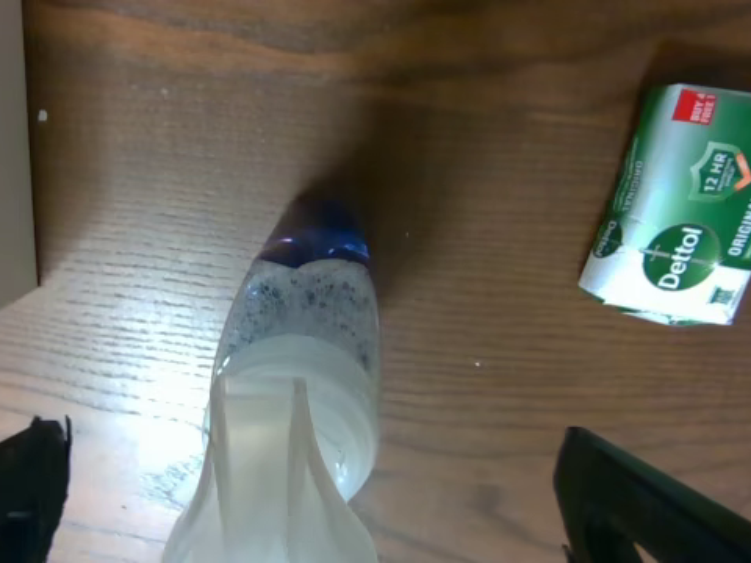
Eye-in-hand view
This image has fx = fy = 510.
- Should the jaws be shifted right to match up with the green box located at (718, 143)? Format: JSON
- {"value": true}
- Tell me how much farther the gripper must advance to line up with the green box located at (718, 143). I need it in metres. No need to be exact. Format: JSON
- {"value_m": 0.12}
